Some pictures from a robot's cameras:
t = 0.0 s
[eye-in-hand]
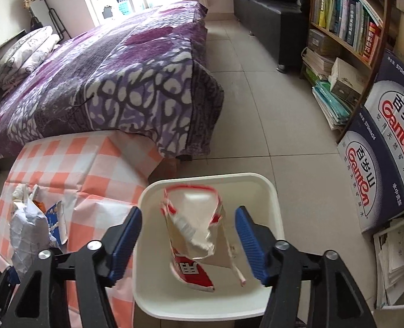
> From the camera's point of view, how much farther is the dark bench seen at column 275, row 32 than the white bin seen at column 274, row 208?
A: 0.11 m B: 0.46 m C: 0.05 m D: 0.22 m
B
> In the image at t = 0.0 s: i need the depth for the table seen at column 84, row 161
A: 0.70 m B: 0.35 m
B
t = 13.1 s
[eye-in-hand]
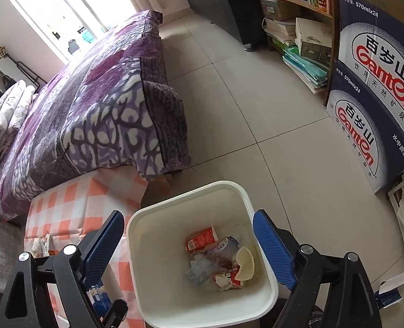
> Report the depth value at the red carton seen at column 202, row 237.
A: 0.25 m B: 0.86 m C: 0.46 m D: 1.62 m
C
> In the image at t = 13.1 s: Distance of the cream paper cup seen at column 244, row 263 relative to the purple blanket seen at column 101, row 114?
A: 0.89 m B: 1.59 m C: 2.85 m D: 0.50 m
D
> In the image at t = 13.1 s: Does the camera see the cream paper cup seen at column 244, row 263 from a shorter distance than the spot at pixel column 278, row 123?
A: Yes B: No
A
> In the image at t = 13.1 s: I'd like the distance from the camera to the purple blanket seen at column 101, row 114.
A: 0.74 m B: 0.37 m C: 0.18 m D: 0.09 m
B
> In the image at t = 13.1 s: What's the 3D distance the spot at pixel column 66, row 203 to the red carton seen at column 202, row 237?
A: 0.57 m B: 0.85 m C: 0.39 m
C
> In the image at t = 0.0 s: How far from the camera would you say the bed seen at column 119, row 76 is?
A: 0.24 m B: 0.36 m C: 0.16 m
B
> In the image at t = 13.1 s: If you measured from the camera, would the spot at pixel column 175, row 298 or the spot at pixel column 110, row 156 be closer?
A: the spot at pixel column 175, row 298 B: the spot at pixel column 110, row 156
A
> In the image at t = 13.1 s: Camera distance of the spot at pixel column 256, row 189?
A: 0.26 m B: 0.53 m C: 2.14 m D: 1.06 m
B
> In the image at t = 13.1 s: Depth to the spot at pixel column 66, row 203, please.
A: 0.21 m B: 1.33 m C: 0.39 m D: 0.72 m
C
